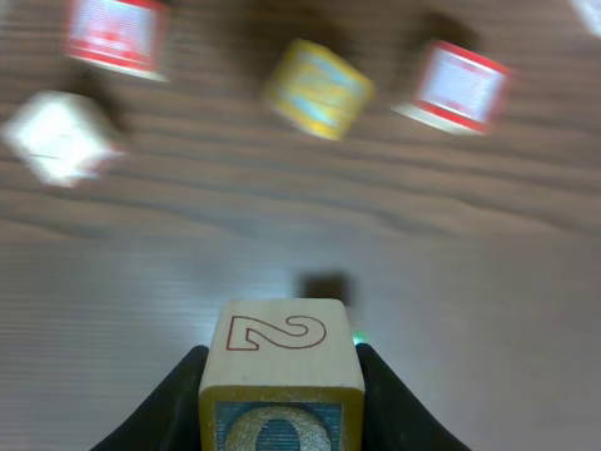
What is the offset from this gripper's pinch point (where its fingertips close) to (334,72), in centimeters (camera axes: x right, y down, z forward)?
(2.2, -9.9, 7.9)

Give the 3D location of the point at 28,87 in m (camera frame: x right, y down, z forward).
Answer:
(-0.134, -0.068, 0.190)

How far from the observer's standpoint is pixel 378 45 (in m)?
0.20

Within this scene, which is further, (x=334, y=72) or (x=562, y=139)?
(x=562, y=139)

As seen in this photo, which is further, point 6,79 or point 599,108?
point 599,108

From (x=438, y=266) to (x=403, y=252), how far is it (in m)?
0.02

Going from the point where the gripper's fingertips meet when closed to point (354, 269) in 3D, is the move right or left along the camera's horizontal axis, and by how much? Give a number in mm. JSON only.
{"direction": "right", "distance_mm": 37}

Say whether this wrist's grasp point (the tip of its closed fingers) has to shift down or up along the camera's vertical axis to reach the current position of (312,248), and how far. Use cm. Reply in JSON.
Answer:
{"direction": "up", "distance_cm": 2.1}

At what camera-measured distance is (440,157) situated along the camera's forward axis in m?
0.22

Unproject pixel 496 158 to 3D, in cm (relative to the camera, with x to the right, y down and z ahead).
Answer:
(10.2, -3.5, 22.0)

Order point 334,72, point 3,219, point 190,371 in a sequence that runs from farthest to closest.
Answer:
1. point 3,219
2. point 334,72
3. point 190,371

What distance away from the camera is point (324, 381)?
0.07 meters

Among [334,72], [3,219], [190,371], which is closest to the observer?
[190,371]

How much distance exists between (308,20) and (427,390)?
216 mm

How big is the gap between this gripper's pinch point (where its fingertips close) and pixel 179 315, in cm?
14.2

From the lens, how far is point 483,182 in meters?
0.22

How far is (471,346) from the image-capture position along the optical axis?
24.3cm

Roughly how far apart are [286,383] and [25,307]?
0.674ft

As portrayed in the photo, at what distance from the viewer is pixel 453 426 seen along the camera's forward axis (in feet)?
0.84

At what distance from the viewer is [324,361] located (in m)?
0.08

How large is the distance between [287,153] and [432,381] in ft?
0.52

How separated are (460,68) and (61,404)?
0.28 meters

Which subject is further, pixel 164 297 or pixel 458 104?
pixel 164 297

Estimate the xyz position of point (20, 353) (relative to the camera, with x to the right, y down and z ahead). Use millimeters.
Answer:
(-159, 73, 219)

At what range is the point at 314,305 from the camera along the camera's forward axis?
97 mm

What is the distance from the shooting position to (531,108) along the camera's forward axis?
0.22 m

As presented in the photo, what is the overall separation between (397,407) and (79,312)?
20.4 centimetres
